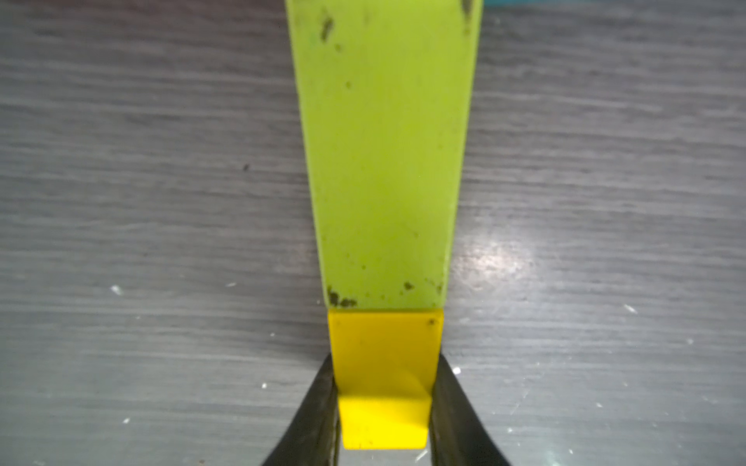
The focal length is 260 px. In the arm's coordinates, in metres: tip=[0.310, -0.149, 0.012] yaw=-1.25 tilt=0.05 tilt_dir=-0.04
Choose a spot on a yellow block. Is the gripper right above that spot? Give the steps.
Yellow block: pixel (384, 343)
Spot straight below the gripper: (379, 372)
Gap right in the picture ≈ 0.001 m
Gap up in the picture ≈ 0.029 m
Picture right, in the arm's axes = (cos(yaw), sin(yaw)) = (cos(-1.25), sin(-1.25)) = (0.315, -0.949)
Picture up, in the arm's axes = (-sin(yaw), cos(yaw)) = (0.949, 0.315)
Move = gap right × picture right + gap up × picture up = 0.001 × (0.315, -0.949) + 0.029 × (0.949, 0.315) = (0.028, 0.008) m
New position = tip + move = (0.310, -0.149) + (0.028, 0.008) = (0.338, -0.141) m
Length of the move = √(0.028² + 0.008²) = 0.029 m
Lined up (within 0.02 m)? 0.029 ≥ 0.02, so no
